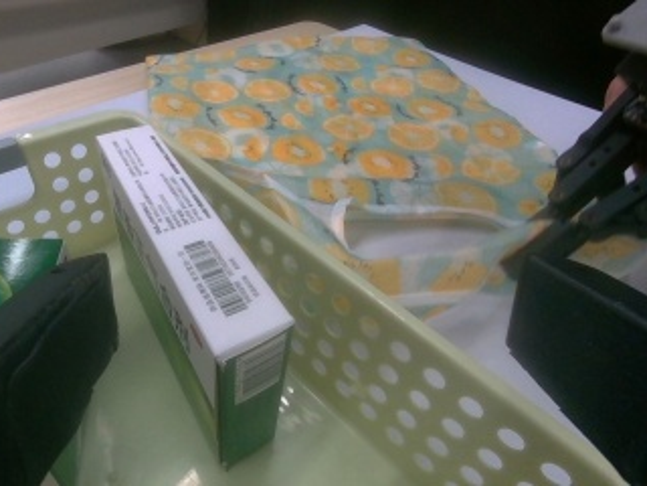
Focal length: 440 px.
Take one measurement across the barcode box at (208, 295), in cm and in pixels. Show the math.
Actual size: about 15.6 cm
Opposite edges: (126, 130), (274, 427)
Size in pixels = sqrt((274 - 126)^2 + (427 - 130)^2) = 332 px
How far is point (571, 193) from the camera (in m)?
0.233
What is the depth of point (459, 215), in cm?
33.9
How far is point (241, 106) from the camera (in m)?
0.431
